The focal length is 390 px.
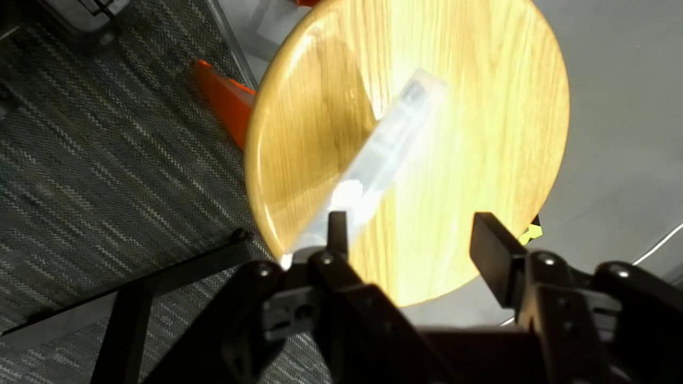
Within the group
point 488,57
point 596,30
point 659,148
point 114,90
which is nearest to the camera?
point 488,57

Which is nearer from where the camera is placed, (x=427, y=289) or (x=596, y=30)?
(x=427, y=289)

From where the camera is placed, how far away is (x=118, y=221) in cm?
90.8

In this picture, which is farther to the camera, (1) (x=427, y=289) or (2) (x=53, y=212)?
(2) (x=53, y=212)

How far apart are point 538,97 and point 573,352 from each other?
349mm

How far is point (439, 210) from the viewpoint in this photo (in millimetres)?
383

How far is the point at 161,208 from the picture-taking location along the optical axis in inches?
36.63

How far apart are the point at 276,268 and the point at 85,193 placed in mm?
930

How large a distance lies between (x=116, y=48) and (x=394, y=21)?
71.4 cm

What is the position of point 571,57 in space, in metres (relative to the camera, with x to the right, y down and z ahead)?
(0.703, -0.413, 1.202)

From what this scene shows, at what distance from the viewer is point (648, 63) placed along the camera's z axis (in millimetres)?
1303

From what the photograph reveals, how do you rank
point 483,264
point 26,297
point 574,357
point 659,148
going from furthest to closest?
point 659,148 → point 26,297 → point 483,264 → point 574,357

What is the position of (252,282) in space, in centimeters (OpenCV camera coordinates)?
(-2.5, 2.5, 10.9)

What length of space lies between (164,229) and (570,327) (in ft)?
3.246

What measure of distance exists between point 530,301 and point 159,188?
93.4 centimetres

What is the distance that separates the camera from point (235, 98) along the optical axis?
0.419 m

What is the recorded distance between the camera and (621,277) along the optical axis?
0.373 ft

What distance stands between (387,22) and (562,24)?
3.628 ft

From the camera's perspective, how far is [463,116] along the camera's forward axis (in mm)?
356

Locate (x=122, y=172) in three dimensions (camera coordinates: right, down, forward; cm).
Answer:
(-49.1, -4.4, 87.7)

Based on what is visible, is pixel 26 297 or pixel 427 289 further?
pixel 26 297

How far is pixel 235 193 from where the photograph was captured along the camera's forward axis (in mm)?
977

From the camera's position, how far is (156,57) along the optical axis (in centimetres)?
81.9
